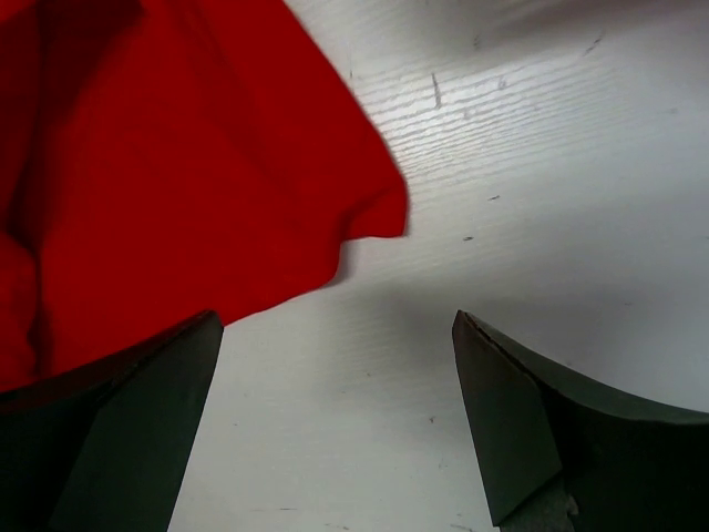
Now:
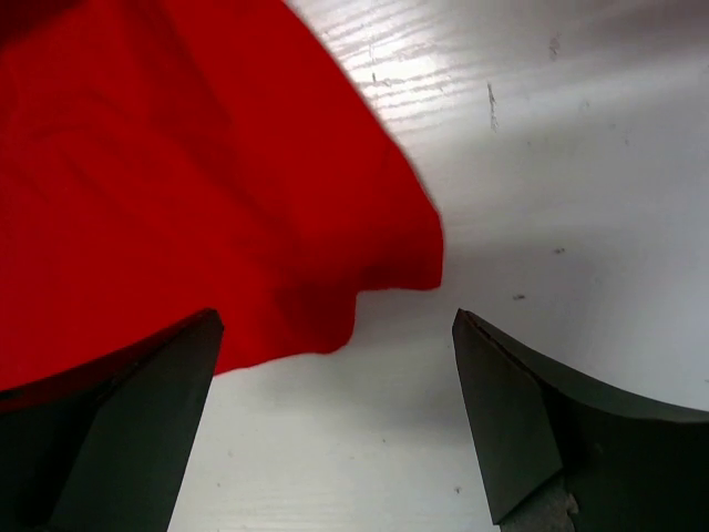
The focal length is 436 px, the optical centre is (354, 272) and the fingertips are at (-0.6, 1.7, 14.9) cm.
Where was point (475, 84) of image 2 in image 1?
[423, 74]
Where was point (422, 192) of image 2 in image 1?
[389, 159]
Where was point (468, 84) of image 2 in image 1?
[417, 74]
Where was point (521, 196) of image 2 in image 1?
[462, 158]
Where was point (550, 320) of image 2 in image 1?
[494, 257]
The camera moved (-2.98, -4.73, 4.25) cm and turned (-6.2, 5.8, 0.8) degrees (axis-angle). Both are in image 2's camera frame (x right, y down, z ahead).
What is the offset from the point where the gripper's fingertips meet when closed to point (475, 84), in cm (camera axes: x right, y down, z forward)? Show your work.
Same point in image 1: (423, 74)
Lens distortion: small
With the camera's turn undone = (423, 74) rotated by (6.2, -5.8, -0.8) degrees = (378, 16)
Parallax in x = 378 - 475 = -97 px
Pixels from centre = 378 - 354 = 24 px
Depth = (focal length * move right - pixels from centre * move ahead) / parallax = (436 * (-2.98) - 24 * 4.25) / (-97) = (-1299.28 - 102) / (-97) = -1401.28 / (-97) = 14.4 cm
Right of the camera = (x - centre x) * depth / focal length = (475 - 354) * 14.4 / 436 = 4.0 cm
Down from the camera = (y - centre y) * depth / focal length = (84 - 272) * 14.4 / 436 = -6.2 cm
From the fingertips = (right, down, depth) - fingertips = (4.0, -6.2, 14.4) - (-0.6, 1.7, 14.9) = (4.6, -7.9, -0.5) cm
Would closing now pinch that exact spot? no
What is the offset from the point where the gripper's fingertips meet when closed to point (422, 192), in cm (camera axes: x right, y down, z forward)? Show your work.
Same point in image 1: (389, 159)
Lens distortion: small
With the camera's turn undone = (389, 159) rotated by (6.2, -5.8, -0.8) degrees = (343, 107)
Parallax in y = 107 - 192 = -85 px
Pixels from centre = 107 - 272 = -165 px
Depth = (focal length * move down - pixels from centre * move ahead) / parallax = (436 * (-4.73) - (-165) * 4.25) / (-85) = (-2062.28 - (-701.25)) / (-85) = -1361.03 / (-85) = 16.0 cm
Right of the camera = (x - centre x) * depth / focal length = (422 - 354) * 16.0 / 436 = 2.5 cm
Down from the camera = (y - centre y) * depth / focal length = (192 - 272) * 16.0 / 436 = -2.9 cm
From the fingertips = (right, down, depth) - fingertips = (2.5, -2.9, 16.0) - (-0.6, 1.7, 14.9) = (3.1, -4.6, 1.1) cm
Would closing now pinch that exact spot? no
